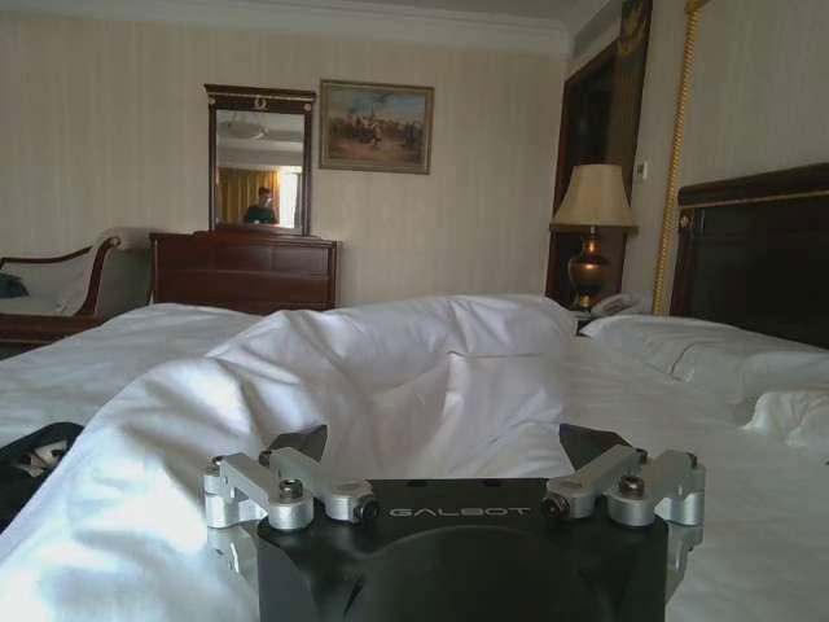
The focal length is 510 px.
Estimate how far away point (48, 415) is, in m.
0.753
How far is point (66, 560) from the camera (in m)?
0.126
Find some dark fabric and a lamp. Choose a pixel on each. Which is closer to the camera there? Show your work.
Dark fabric: pixel (18, 485), depth ≈ 46.4 cm
Lamp: pixel (593, 201), depth ≈ 239.4 cm
Depths: 46.4 < 239.4
Answer: dark fabric
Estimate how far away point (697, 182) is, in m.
2.060
